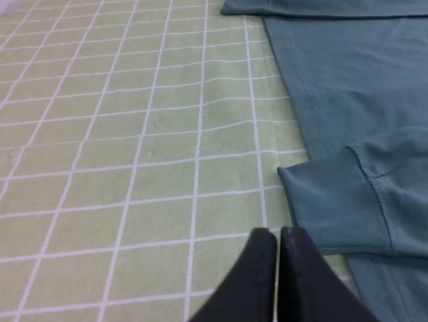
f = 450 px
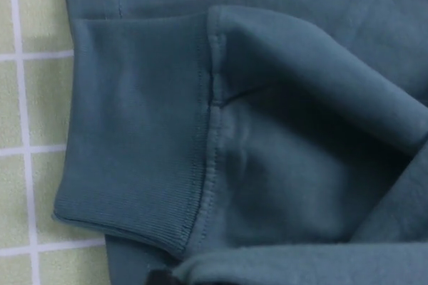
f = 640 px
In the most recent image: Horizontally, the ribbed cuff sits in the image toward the left.
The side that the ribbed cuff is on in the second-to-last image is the right.
